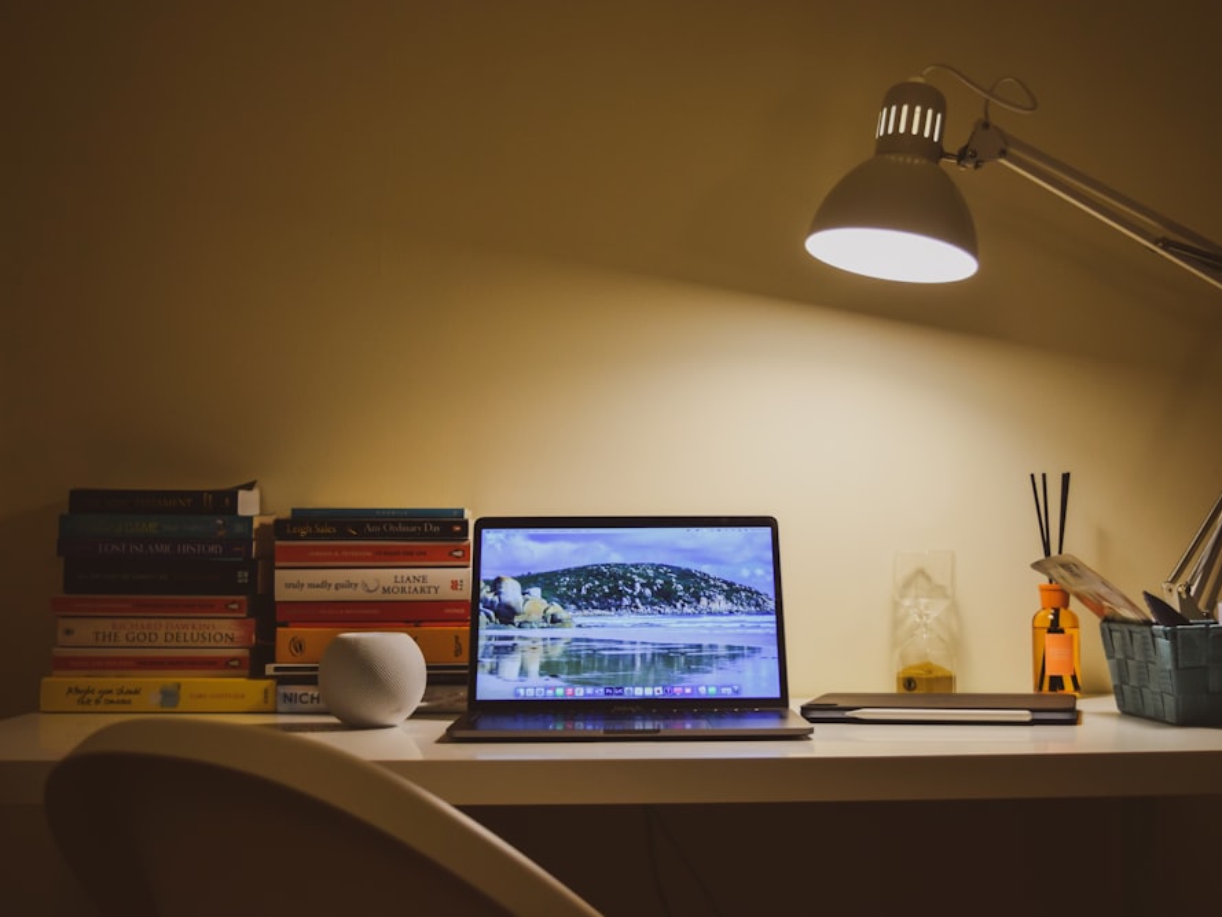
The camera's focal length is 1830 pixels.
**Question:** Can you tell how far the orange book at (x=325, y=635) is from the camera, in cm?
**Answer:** 183.3 cm

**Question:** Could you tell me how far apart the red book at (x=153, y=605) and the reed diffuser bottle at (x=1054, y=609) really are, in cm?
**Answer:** 93.8 cm

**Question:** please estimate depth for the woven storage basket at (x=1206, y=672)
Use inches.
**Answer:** 67.2 in

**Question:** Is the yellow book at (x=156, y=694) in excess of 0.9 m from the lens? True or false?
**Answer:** true

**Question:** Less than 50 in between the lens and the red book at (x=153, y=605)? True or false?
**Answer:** false

